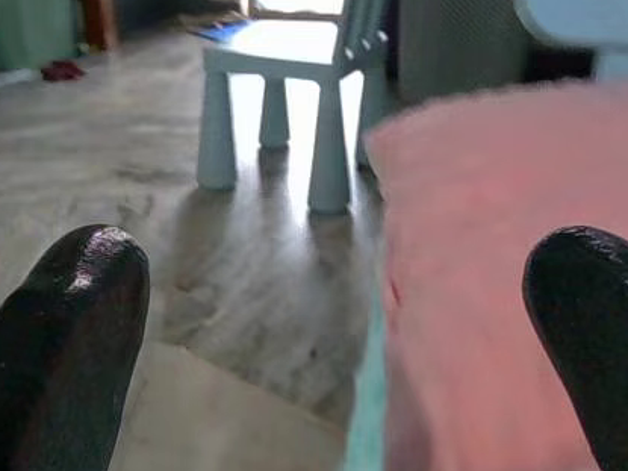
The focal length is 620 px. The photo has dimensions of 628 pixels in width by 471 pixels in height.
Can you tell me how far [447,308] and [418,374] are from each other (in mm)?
23

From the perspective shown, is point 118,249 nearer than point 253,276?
Yes

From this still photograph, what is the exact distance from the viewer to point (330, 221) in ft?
3.833

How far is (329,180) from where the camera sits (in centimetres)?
115.7

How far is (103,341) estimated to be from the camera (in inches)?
3.20

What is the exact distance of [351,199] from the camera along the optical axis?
47.38 inches

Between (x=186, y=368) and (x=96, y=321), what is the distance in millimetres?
776

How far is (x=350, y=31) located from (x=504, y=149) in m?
0.855

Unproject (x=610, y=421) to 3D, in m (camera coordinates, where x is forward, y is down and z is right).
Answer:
(0.083, 0.025, 0.039)

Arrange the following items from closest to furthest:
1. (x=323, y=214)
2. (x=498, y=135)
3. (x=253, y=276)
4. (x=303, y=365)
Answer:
(x=498, y=135) → (x=303, y=365) → (x=253, y=276) → (x=323, y=214)

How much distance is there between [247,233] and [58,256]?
3.391ft

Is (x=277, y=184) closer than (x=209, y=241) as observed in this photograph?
No

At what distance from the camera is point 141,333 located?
10.4cm

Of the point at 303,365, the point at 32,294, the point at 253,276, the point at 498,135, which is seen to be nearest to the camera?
the point at 32,294

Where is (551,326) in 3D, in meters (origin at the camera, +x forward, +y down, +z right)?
(0.099, 0.014, 0.037)

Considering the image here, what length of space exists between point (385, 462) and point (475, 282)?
0.060 metres

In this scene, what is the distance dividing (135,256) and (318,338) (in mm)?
794

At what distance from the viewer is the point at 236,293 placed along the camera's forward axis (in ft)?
3.158

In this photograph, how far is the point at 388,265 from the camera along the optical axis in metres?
0.243

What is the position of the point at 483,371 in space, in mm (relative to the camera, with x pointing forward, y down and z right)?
(174, 38, 47)

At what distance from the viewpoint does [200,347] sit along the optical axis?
85.8 cm

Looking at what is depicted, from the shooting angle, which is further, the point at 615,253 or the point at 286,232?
the point at 286,232

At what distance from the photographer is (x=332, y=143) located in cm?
112.5
